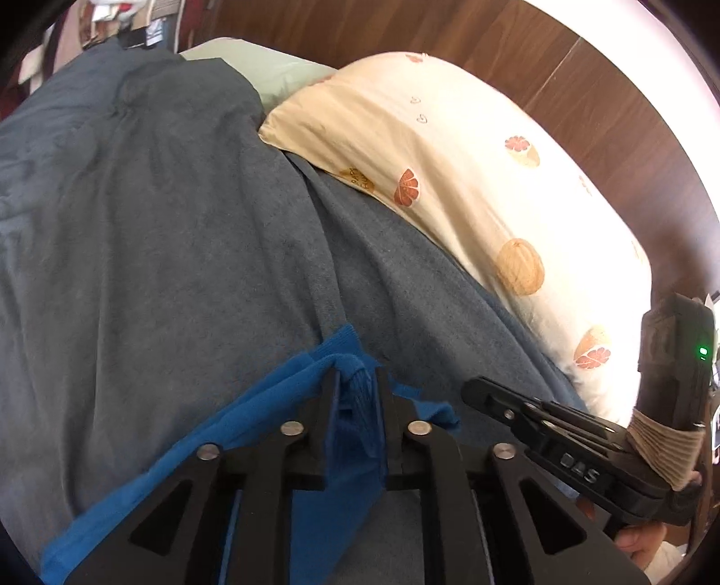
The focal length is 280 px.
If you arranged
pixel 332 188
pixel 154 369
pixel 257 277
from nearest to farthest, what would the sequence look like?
pixel 154 369 < pixel 257 277 < pixel 332 188

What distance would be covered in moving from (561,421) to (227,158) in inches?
14.34

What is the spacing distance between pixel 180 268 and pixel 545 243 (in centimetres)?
39.7

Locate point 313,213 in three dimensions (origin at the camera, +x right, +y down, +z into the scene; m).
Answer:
(-0.045, -0.091, 0.262)

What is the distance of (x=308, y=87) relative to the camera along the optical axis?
28.6 cm

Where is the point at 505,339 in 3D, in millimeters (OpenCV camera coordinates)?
(133, 31, 228)

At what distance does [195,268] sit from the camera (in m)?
0.21

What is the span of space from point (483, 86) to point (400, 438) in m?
0.48

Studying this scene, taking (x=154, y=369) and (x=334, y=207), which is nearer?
(x=154, y=369)

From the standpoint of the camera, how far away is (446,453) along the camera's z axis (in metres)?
0.06

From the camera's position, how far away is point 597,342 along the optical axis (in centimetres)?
26.9

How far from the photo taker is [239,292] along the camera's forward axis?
0.725ft

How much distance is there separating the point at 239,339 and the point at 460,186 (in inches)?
11.24

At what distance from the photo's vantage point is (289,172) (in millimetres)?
273

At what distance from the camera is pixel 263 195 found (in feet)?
0.85

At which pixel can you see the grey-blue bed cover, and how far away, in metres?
(179, 251), 0.210 metres

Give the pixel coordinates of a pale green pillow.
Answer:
[261,62]

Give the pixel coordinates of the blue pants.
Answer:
(279, 413)

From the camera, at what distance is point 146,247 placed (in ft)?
0.64

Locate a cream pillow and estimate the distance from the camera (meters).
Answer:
[473, 179], 0.284 meters

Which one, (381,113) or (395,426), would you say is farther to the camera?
(381,113)

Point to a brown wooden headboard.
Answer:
(450,32)
